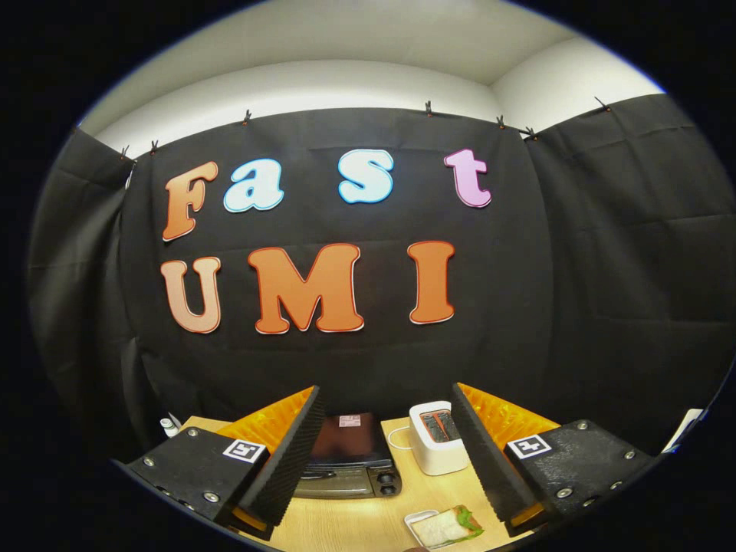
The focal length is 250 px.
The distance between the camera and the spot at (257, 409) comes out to 0.736 m.
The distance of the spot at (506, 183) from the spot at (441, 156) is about 0.296 m.
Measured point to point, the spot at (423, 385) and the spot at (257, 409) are 0.619 m apart.
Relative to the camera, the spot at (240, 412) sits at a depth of 0.734 m.
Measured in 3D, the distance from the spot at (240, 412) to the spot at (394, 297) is 0.774 m.
